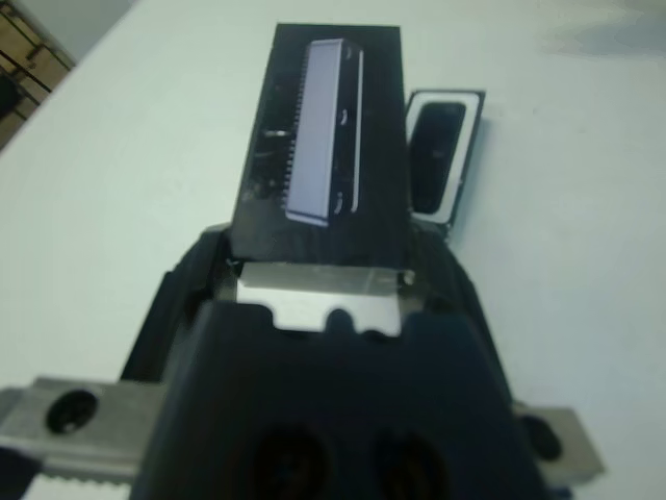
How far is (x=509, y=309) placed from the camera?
162mm

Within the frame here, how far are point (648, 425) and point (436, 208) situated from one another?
13.6cm

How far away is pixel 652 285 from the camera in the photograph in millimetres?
148

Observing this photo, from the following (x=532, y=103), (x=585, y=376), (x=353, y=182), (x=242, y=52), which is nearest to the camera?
(x=353, y=182)

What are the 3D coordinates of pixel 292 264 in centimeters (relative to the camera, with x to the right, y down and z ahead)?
(-0.7, 0.4, 8.9)

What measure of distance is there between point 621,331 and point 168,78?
47.2 centimetres

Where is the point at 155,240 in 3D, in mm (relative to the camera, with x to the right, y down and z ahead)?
(-138, -10, 260)

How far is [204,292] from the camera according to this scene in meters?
0.08

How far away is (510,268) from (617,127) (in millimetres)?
121

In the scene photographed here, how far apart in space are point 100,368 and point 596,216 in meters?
0.34

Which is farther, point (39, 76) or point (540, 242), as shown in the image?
point (39, 76)

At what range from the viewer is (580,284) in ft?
0.52

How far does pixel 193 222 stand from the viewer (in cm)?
25.6

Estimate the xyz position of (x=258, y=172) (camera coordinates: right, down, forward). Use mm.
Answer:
(-20, -26, 102)

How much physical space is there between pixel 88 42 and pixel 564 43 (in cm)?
276.6

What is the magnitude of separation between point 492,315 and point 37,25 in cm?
286.1

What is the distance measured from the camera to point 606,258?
6.27 inches

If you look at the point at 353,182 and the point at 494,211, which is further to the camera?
the point at 494,211

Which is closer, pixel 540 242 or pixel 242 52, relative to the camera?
pixel 540 242

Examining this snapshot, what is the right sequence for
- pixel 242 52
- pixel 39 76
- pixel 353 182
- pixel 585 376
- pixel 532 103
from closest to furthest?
pixel 353 182, pixel 585 376, pixel 532 103, pixel 242 52, pixel 39 76

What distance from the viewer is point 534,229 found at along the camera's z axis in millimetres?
176

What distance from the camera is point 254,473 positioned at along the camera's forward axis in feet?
0.12

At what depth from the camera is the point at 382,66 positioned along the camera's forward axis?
0.12 meters
